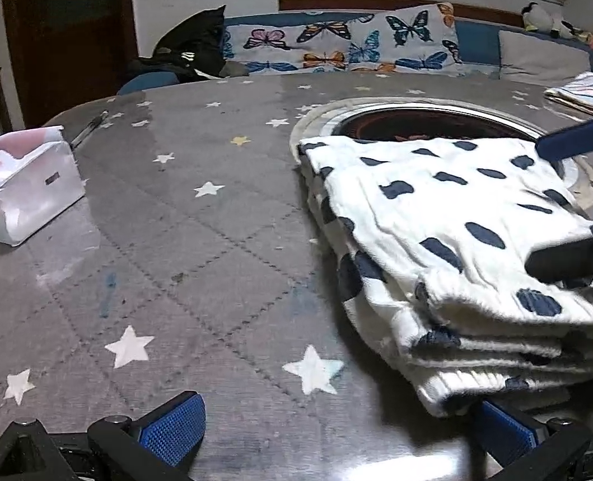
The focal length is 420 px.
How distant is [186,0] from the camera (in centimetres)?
193.3

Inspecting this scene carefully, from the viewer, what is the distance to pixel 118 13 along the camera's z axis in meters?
2.003

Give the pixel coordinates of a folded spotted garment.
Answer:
[454,260]

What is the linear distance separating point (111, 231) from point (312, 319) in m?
0.171

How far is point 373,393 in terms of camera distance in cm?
16.1

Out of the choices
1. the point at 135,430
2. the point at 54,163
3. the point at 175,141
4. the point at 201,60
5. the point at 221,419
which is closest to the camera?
the point at 135,430

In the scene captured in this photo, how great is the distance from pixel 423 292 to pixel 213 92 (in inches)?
21.87

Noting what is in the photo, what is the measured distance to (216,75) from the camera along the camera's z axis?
1.607 metres

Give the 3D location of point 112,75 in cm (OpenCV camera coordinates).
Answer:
(-110.6, -101.0, 220.9)

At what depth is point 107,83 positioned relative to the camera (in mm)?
2233

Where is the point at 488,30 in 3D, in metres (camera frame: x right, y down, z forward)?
(0.985, -1.174, 1.888)

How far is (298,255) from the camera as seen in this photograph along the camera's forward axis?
0.797 feet

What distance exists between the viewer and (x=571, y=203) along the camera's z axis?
0.751ft

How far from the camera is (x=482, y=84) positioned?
24.96 inches

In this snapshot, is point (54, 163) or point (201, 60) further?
point (201, 60)

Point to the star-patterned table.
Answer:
[202,260]

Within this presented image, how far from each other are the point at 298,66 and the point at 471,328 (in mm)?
1930

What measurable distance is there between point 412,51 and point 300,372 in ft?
6.661

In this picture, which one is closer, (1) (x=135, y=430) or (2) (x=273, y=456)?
(1) (x=135, y=430)
